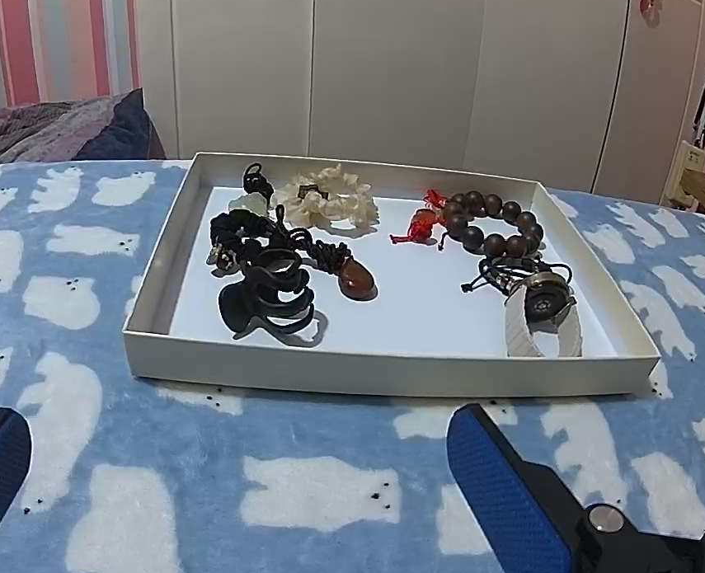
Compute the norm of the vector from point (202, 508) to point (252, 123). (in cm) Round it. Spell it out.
one hundred seven centimetres
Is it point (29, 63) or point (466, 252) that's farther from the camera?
point (29, 63)
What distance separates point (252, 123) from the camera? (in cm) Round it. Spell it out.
one hundred fourteen centimetres
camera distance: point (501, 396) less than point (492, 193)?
yes
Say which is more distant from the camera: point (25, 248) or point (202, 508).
point (25, 248)
